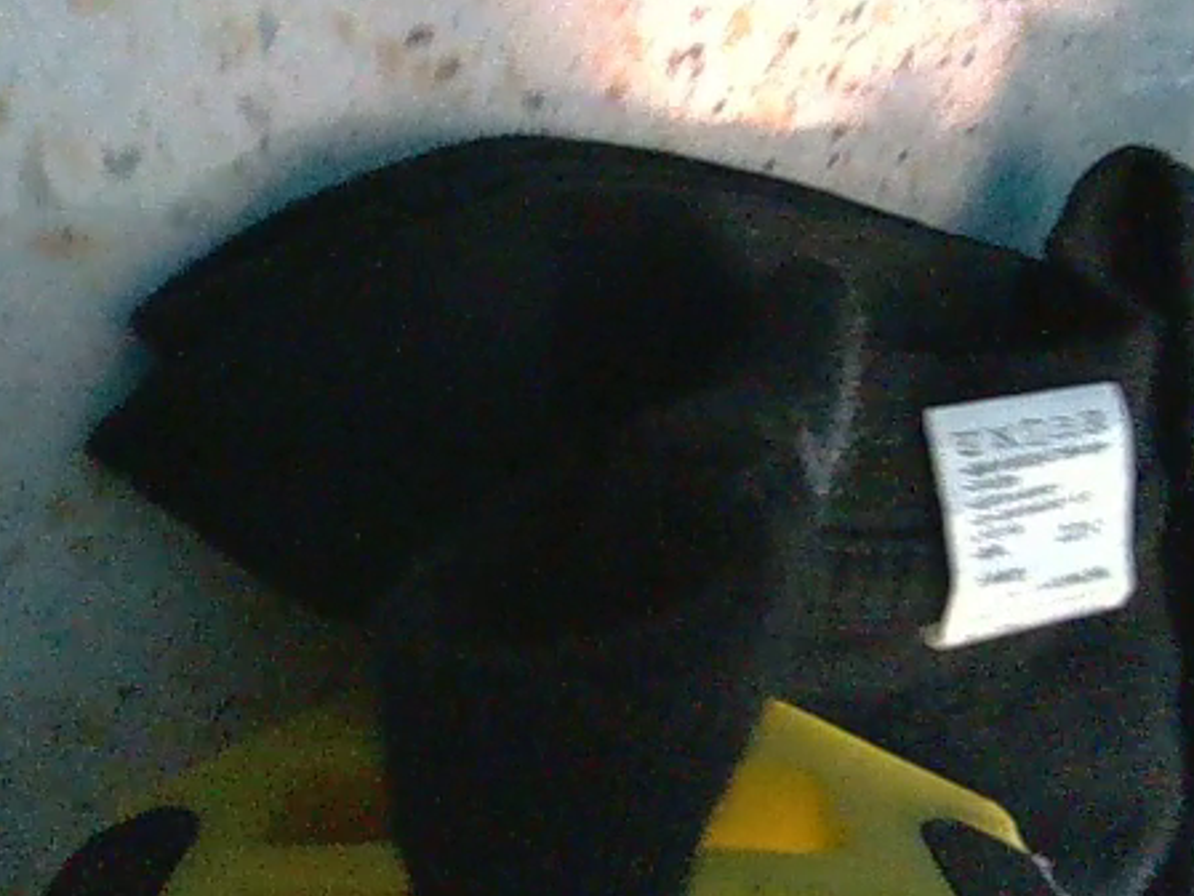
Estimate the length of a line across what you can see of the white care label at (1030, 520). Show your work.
Actual size: about 2.7 cm
Opposite edges: (1027, 392), (1033, 627)
Size in pixels = sqrt((1033 - 1027)^2 + (627 - 392)^2) = 235 px
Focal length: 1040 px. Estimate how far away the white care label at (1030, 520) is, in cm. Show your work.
Depth = focal length * actual size / size in pixels = 1040 * 2.7 / 235 = 11.9 cm
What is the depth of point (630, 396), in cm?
8.2
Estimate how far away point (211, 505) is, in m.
0.073
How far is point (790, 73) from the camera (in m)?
0.119
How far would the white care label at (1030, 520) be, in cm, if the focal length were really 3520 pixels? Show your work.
Depth = focal length * actual size / size in pixels = 3520 * 2.7 / 235 = 40.4 cm
